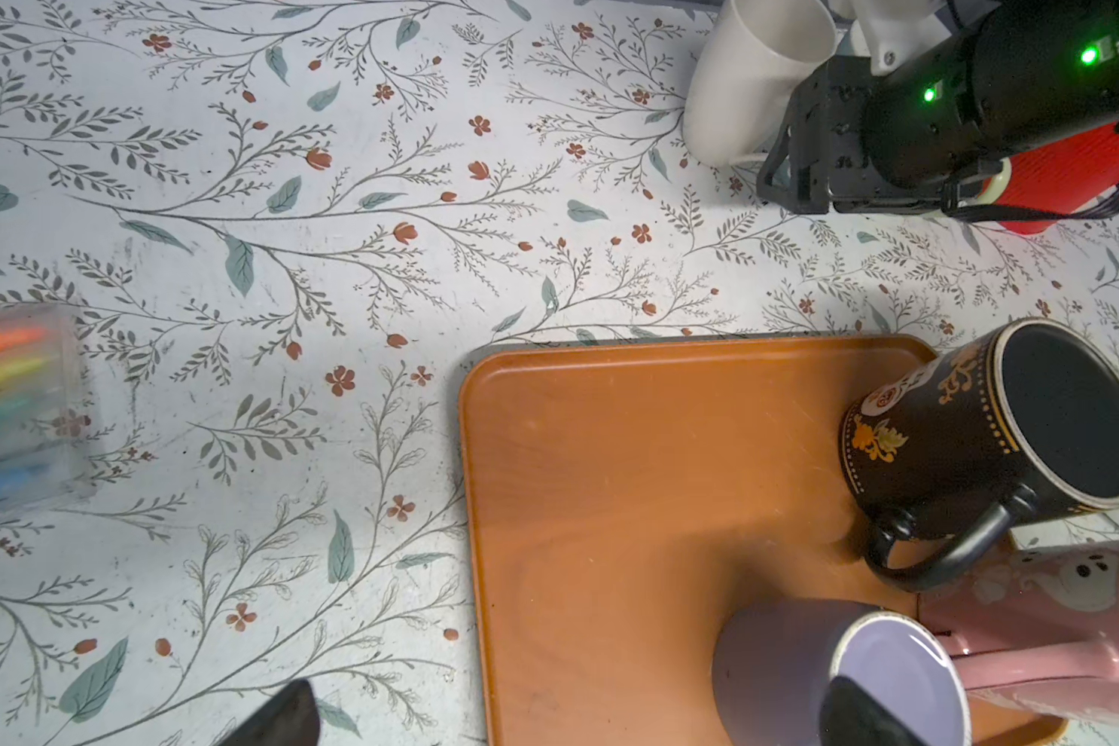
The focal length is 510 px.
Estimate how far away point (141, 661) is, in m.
0.234
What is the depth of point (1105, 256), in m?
0.524
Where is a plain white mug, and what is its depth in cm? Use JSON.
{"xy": [760, 48], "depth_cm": 32.8}
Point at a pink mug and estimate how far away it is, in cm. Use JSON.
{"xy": [1117, 629], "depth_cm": 23.7}
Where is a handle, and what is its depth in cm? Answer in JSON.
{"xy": [1007, 513], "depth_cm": 26.2}
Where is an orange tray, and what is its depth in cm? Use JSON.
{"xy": [660, 503], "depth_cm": 31.7}
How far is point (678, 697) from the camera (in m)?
0.284
